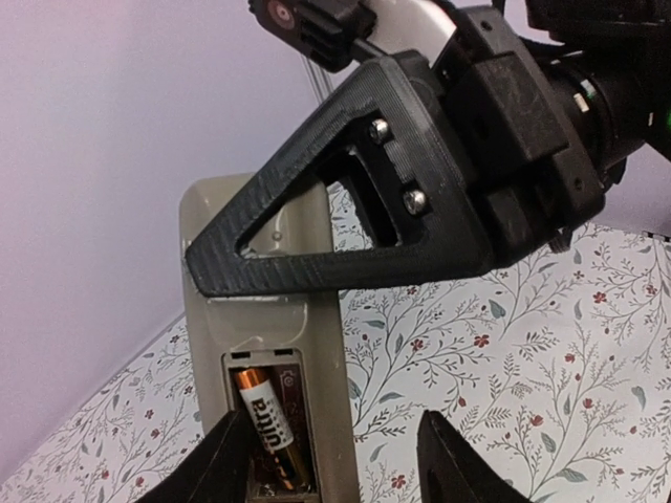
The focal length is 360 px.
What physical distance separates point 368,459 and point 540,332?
0.759 feet

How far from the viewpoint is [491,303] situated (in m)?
0.41

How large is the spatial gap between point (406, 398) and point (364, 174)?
299 mm

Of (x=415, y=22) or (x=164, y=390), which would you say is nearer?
(x=415, y=22)

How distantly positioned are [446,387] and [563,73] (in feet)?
1.05

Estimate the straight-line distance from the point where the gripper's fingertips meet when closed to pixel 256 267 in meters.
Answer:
0.05

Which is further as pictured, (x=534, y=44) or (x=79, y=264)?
(x=79, y=264)

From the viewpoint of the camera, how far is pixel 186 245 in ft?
0.34

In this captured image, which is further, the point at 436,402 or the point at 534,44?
the point at 436,402

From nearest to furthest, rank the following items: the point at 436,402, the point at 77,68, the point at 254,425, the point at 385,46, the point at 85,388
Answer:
1. the point at 254,425
2. the point at 385,46
3. the point at 436,402
4. the point at 77,68
5. the point at 85,388

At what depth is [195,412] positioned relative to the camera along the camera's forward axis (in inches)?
16.33

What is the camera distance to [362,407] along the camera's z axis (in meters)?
0.36

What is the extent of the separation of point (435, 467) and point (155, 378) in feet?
1.75

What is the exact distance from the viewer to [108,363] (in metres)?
0.53

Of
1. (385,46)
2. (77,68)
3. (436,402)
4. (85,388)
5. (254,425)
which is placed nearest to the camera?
(254,425)

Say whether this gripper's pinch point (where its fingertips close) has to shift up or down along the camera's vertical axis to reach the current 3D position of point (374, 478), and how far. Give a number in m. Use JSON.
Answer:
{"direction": "down", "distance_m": 0.167}

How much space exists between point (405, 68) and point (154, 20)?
59.8cm

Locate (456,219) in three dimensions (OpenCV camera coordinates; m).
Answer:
(0.031, -0.007, 0.085)

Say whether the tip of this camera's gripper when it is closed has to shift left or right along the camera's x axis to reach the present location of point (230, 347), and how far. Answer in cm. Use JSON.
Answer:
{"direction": "left", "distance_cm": 3.0}

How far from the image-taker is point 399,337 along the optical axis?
1.366ft

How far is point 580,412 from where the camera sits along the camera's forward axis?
0.26 metres

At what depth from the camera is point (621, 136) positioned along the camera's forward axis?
0.340ft

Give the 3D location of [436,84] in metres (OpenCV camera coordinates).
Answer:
(0.028, -0.044, 0.088)

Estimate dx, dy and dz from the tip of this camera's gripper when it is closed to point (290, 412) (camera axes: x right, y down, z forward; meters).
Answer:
(-0.013, -0.001, 0.011)

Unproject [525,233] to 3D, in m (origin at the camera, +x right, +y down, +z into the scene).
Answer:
(0.048, -0.003, 0.080)

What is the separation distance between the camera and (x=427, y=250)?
0.09 metres

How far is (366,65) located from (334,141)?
0.076ft
